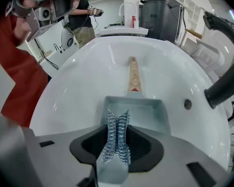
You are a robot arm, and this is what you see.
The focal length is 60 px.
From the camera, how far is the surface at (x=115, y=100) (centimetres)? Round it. 17 cm
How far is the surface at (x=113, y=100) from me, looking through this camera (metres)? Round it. 0.17 m
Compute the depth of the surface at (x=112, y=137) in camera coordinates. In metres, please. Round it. 0.07 m
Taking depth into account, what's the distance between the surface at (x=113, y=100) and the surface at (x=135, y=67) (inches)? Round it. 5 in
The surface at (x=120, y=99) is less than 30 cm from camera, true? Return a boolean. True
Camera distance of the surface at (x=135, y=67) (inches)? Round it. 8 in
